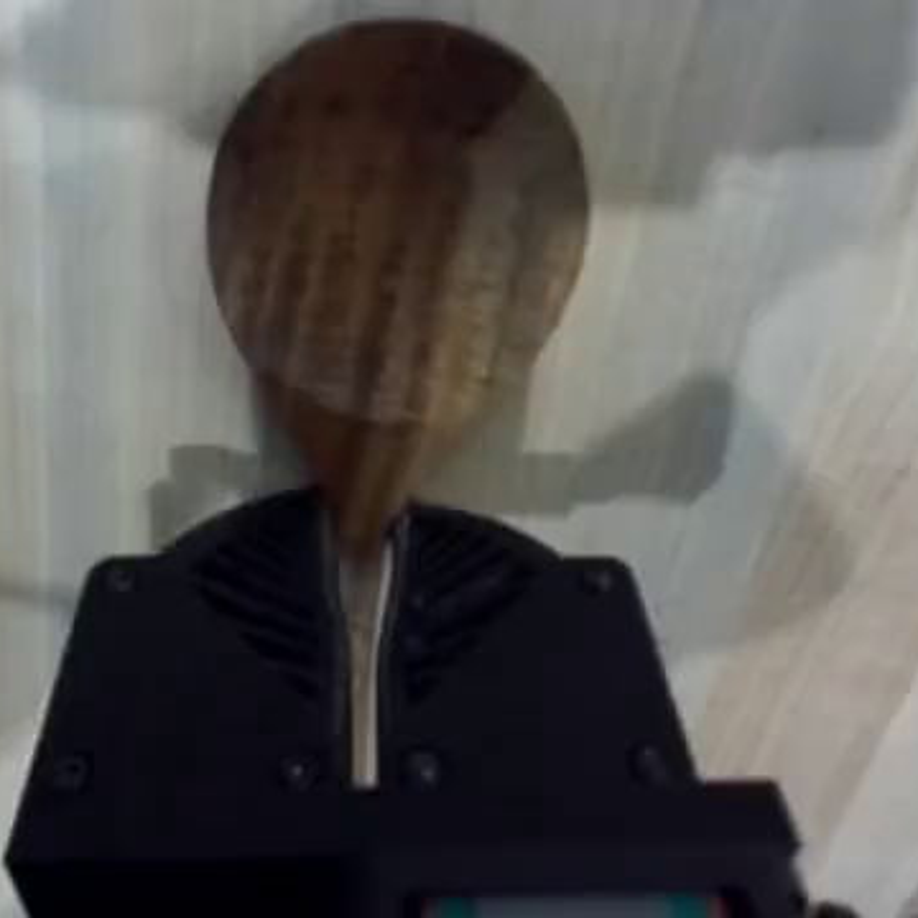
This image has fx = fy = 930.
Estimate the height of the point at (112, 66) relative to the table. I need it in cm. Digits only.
0.0
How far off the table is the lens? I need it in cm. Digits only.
18.5
